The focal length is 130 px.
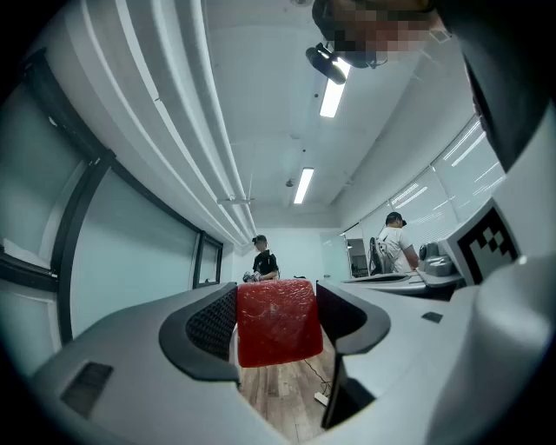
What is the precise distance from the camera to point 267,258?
6.398ft

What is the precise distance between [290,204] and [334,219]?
1.58 m

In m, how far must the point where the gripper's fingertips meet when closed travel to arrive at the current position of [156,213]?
1.59

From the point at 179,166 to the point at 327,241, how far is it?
13.194 ft

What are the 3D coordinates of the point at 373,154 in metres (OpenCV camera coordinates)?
(2.201, -1.534, 2.424)

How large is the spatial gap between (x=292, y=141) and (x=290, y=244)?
8.991 feet

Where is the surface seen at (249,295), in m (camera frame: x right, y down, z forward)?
(-0.020, 0.054, 0.087)

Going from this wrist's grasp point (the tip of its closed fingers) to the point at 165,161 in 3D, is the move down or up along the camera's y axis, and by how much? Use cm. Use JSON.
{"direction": "up", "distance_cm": 53.1}

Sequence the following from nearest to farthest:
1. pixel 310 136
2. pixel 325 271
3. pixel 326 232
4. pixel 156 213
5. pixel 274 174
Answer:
pixel 156 213, pixel 310 136, pixel 274 174, pixel 325 271, pixel 326 232

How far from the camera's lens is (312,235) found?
4.01 meters

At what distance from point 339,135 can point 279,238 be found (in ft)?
9.95

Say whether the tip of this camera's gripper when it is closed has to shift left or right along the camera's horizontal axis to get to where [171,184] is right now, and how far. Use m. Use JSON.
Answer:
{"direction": "left", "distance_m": 0.897}

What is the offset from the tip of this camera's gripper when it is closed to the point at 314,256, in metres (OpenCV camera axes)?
(1.064, 0.999, 3.619)

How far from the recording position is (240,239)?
3.22 metres

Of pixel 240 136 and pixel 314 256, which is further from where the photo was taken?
pixel 314 256

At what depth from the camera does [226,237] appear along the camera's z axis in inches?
92.83

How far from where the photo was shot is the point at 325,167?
2843mm

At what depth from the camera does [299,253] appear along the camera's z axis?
376.1 centimetres

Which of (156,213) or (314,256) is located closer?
(156,213)

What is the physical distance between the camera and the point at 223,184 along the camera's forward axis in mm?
1291

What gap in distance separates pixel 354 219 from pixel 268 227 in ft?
8.38

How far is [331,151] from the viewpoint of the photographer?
2.43 metres

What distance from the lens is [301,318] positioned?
0.262 ft

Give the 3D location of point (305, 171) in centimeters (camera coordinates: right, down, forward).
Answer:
(48.6, -87.3, 220.3)

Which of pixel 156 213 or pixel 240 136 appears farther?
pixel 240 136

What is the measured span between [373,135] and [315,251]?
10.723 ft

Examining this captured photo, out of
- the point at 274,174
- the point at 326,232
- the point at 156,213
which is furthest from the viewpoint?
the point at 326,232
